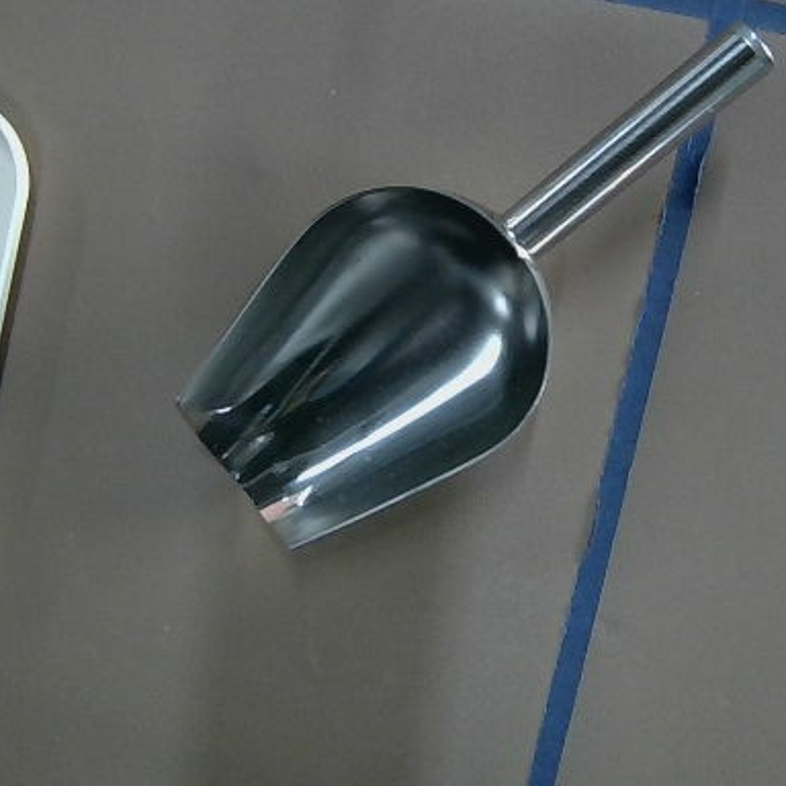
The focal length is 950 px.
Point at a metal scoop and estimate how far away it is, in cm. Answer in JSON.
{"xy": [387, 355], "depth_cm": 32.7}
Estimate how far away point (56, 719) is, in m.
0.38
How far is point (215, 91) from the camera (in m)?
0.36
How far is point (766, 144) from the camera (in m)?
0.34
